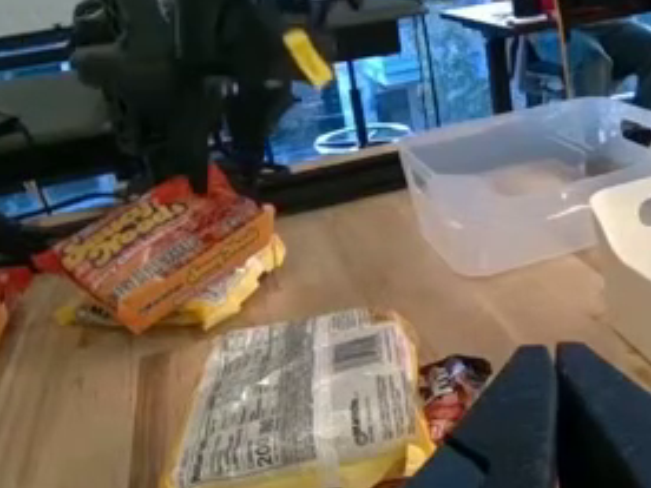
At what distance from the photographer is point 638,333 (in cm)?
40.6

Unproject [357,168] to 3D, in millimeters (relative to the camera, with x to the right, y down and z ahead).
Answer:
(35, -77, 796)

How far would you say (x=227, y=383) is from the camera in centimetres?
36.8

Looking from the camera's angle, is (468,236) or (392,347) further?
(468,236)

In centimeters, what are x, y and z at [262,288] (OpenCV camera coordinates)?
(-4.5, 3.4, 61.0)

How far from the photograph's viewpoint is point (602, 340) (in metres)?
0.43

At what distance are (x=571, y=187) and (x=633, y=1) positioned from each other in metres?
2.09

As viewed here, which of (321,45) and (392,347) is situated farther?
(321,45)

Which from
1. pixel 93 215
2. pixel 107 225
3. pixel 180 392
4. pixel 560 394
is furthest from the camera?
pixel 93 215

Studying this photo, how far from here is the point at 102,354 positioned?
22.10 inches

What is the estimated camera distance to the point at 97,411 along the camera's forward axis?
490 millimetres

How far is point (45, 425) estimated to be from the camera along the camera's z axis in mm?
485

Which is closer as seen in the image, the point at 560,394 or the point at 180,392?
the point at 560,394

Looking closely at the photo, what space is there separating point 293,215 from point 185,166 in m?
0.20

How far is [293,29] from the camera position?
0.51 m

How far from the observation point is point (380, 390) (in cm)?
32.3

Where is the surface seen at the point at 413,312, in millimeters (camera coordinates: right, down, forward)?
(61, 46, 519)

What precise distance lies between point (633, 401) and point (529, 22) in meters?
2.55

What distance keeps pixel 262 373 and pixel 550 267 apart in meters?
0.26

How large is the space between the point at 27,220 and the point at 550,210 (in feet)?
1.70

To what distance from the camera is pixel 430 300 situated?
53.3 centimetres

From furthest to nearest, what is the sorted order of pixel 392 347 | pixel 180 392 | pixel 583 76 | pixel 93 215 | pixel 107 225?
pixel 583 76
pixel 93 215
pixel 107 225
pixel 180 392
pixel 392 347

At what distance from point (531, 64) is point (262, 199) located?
8.494 feet
